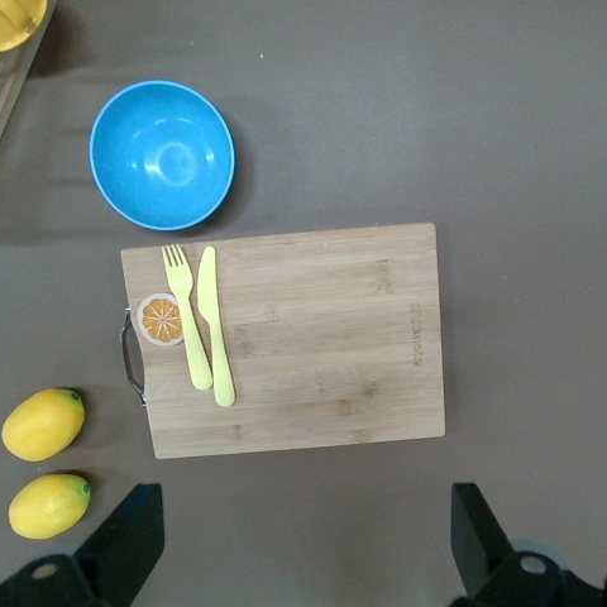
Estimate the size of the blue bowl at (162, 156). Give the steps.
True size ~ 13.5 cm
Opposite edges: (108, 101), (216, 209)
Size in pixels = sqrt((216 - 108)**2 + (209 - 101)**2) = 153 px
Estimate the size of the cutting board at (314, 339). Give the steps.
True size ~ 32.3 cm
Opposite edges: (142, 354), (440, 329)
Size in pixels = sqrt((440 - 142)**2 + (354 - 329)**2) = 299 px
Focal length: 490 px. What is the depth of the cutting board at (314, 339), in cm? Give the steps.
Distance = focal length * true size / size in pixels = 490 * 32.3 / 299 = 52.9 cm
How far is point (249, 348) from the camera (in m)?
0.529
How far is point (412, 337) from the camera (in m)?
0.528
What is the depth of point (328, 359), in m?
0.532
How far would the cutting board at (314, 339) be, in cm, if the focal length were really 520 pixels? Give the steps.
Distance = focal length * true size / size in pixels = 520 * 32.3 / 299 = 56.2 cm
